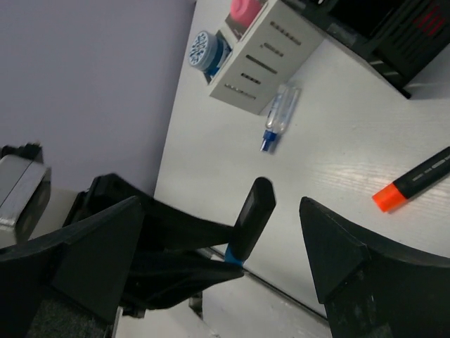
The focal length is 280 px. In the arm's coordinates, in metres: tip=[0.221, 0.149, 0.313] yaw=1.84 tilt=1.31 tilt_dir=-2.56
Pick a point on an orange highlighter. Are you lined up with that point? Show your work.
Orange highlighter: pixel (434, 168)
Going straight down, the gripper lands at: (250, 206)
Error right in the picture: about 0.039 m
Error up in the picture: about 0.066 m
Picture right, in the arm's axes = (cos(yaw), sin(yaw)) = (cos(1.84), sin(1.84)) = (-0.266, 0.964)
Picture up, in the arm's axes = (-sin(yaw), cos(yaw)) = (-0.964, -0.266)
Move = error right * picture right + error up * picture up = 0.039 * (-0.266, 0.964) + 0.066 * (-0.964, -0.266) = (-0.074, 0.020) m
Target = tip + move = (0.221, 0.149) + (-0.074, 0.020) = (0.147, 0.169) m
Distance to move = sqrt((-0.074)^2 + 0.020^2) = 0.077 m
Lined up (within 0.02 m)? 0.077 >= 0.02, so no
